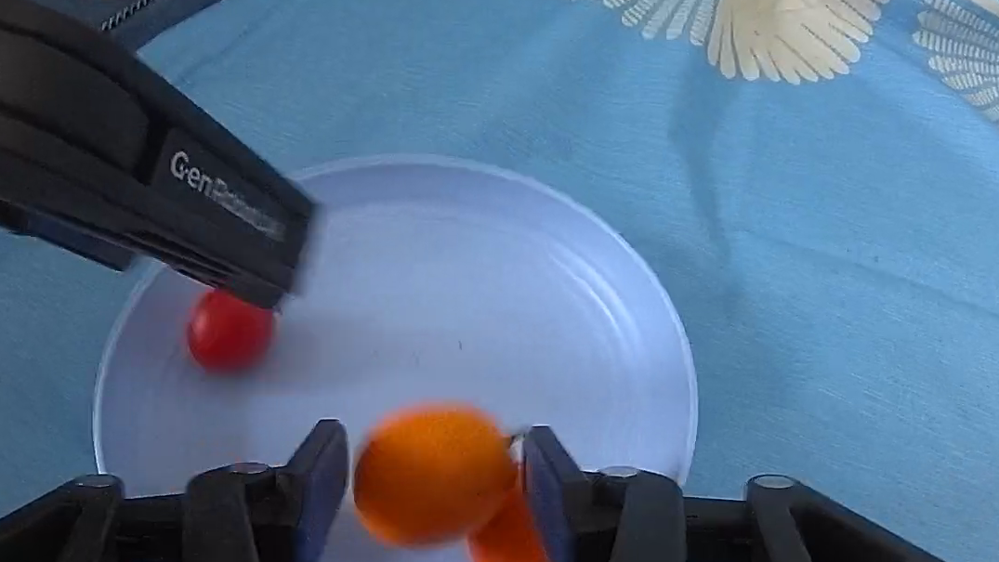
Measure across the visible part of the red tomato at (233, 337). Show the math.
Real span ≈ 2.8 cm
Endpoints: (190, 319), (266, 351)
Span in pixels = √((266 − 190)² + (351 − 319)²) = 82 px
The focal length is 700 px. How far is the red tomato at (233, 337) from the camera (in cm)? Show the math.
Distance from the camera = focal length × real span ÷ span in pixels = 700 × 2.8 ÷ 82 = 23.9 cm
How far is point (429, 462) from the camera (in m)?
0.12
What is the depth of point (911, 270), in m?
0.26
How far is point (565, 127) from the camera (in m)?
0.32
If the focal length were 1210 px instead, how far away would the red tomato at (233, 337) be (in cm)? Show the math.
Distance from the camera = focal length × real span ÷ span in pixels = 1210 × 2.8 ÷ 82 = 41.3 cm
